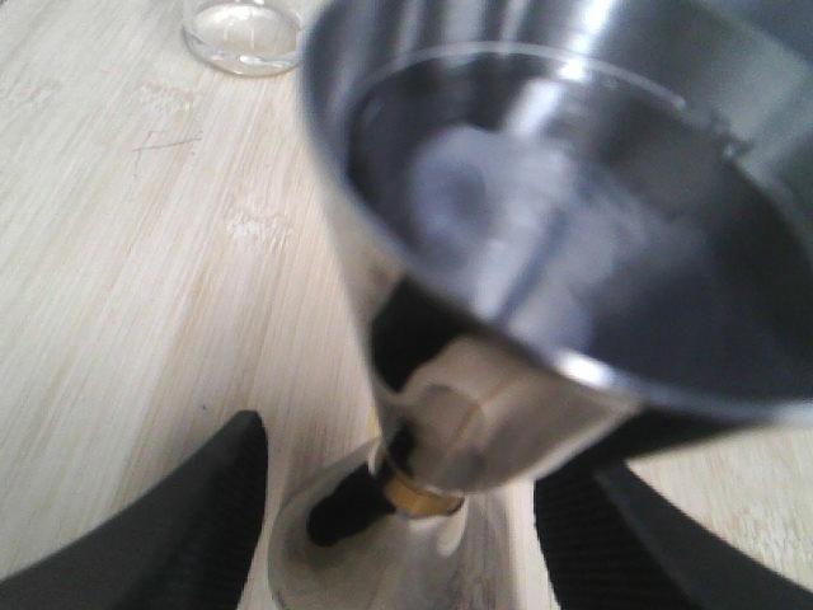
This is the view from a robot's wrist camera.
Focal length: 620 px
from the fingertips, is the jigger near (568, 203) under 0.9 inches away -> No.
